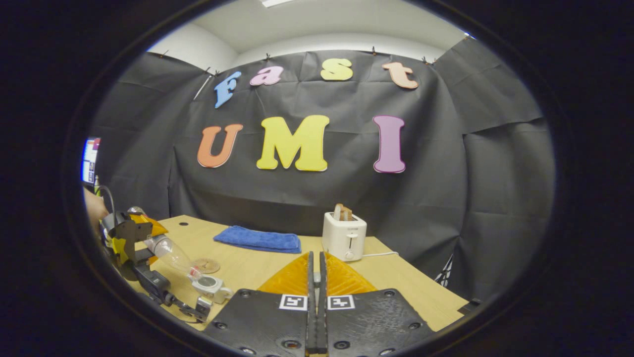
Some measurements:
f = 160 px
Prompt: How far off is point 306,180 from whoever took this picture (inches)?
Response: 28.1

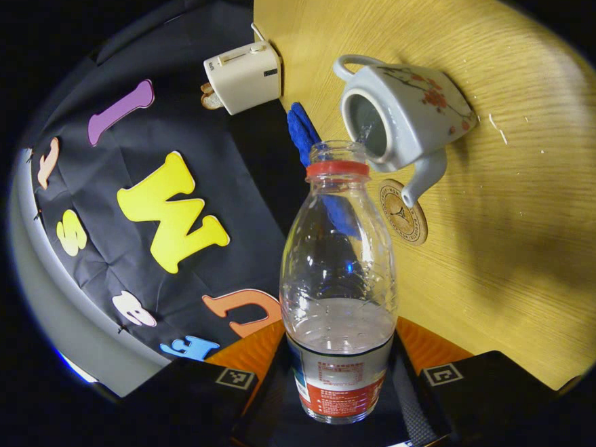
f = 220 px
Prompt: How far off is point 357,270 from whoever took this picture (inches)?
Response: 3.2

